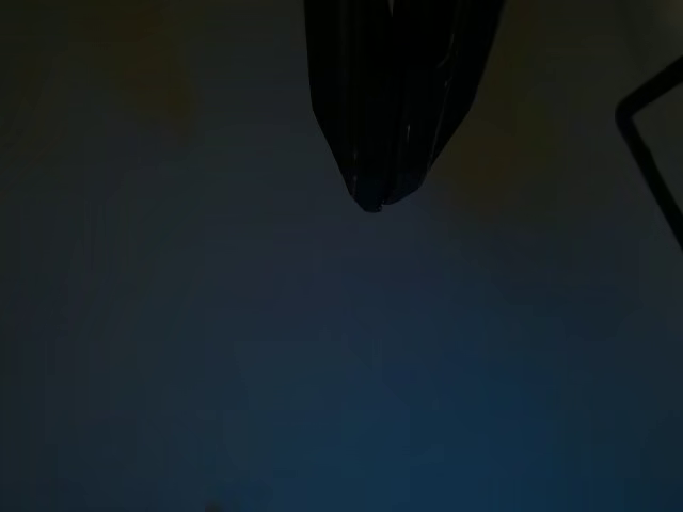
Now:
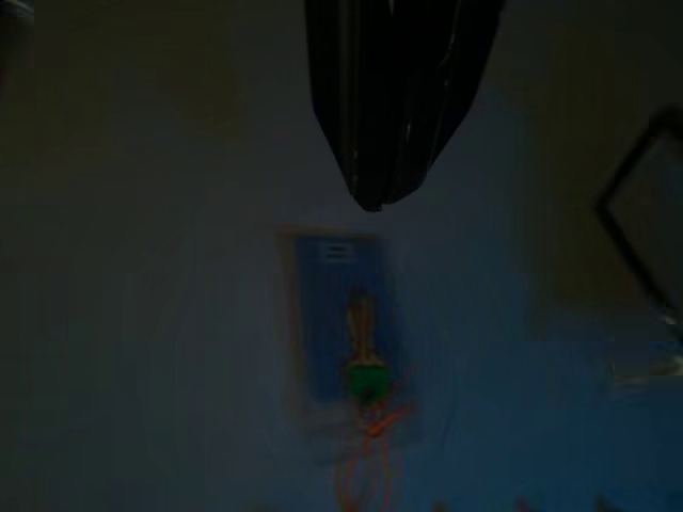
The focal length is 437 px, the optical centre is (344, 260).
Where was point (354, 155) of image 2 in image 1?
on the gripper
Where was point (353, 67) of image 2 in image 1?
on the gripper
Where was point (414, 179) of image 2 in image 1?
on the gripper
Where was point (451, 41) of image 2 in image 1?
on the gripper
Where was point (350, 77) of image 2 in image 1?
on the gripper
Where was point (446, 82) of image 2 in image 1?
on the gripper
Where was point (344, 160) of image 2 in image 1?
on the gripper
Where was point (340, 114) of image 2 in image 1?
on the gripper
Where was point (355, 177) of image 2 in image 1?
on the gripper
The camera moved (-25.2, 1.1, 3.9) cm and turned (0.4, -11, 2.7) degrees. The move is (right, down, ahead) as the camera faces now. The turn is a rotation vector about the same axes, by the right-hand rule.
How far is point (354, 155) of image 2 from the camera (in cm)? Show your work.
Same point in image 1: it moves with the camera, so can't triangulate
Depth by eye ≈ 8.3 cm
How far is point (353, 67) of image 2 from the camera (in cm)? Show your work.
Same point in image 1: it moves with the camera, so can't triangulate
Depth by eye ≈ 6.9 cm
